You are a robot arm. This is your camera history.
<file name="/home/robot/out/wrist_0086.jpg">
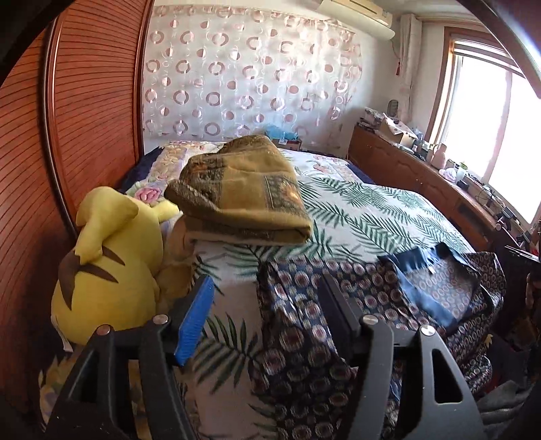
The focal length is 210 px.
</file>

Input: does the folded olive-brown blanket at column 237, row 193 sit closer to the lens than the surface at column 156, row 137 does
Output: Yes
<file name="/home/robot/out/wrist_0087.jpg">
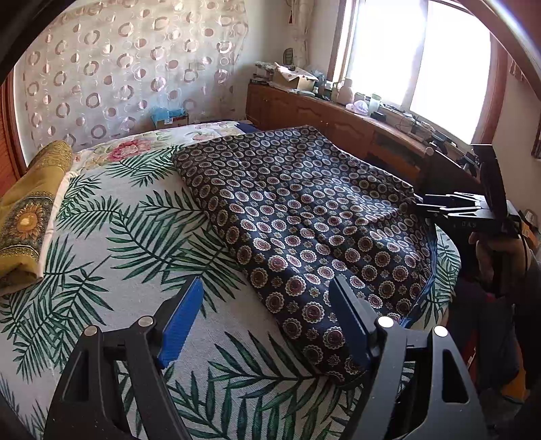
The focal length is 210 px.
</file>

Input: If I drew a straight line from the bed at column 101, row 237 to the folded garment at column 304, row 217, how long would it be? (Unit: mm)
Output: 220
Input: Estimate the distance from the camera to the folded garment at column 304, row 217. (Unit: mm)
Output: 213
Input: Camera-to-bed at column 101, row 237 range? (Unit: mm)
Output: 174
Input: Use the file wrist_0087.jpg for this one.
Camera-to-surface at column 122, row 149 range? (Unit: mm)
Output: 893
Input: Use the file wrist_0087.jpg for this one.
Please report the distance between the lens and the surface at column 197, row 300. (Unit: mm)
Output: 103
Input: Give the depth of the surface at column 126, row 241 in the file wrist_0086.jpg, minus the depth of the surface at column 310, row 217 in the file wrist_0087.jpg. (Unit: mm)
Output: 148
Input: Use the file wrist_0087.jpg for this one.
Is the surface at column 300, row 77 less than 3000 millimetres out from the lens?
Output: Yes
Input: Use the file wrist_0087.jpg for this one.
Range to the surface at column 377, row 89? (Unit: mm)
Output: 1285
